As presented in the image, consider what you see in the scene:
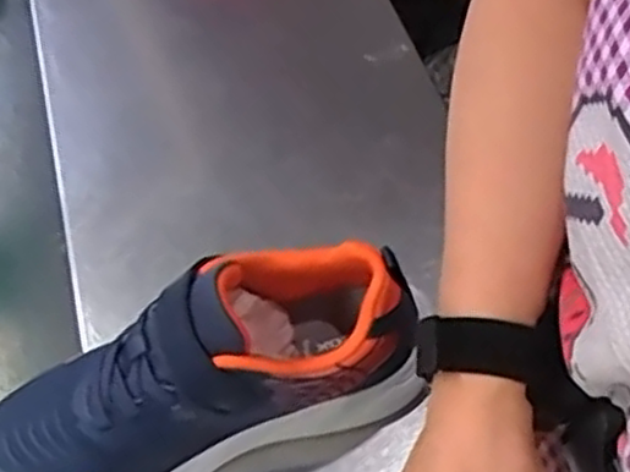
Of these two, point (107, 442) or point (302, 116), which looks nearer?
point (107, 442)

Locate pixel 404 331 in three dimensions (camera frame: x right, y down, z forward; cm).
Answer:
(4.5, 4.8, 42.5)

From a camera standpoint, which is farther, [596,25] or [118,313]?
[118,313]

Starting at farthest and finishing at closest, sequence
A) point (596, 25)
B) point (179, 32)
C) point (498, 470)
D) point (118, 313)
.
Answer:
1. point (179, 32)
2. point (118, 313)
3. point (498, 470)
4. point (596, 25)

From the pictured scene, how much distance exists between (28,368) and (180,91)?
0.235 metres

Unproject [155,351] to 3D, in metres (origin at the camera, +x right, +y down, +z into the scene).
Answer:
(-0.072, 0.053, 0.412)

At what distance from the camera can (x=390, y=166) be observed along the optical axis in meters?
0.591

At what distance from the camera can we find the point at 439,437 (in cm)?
32.2

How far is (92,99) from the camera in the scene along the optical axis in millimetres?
656

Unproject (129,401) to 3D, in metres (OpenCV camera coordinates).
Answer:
(-0.085, 0.077, 0.420)

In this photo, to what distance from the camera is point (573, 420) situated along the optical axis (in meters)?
0.337

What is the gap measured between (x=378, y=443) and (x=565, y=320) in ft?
0.614

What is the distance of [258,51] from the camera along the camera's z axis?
0.723m

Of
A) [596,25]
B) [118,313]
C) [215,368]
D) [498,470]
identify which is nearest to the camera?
[596,25]

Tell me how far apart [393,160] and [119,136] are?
200mm

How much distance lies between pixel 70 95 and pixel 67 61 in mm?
34

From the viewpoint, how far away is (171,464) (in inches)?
17.61

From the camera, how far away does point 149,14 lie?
74.1 cm

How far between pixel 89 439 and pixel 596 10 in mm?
306

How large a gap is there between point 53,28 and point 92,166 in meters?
0.143

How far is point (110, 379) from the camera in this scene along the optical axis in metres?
0.431

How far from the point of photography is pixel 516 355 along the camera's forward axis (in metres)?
0.331

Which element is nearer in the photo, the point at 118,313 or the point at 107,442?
the point at 107,442
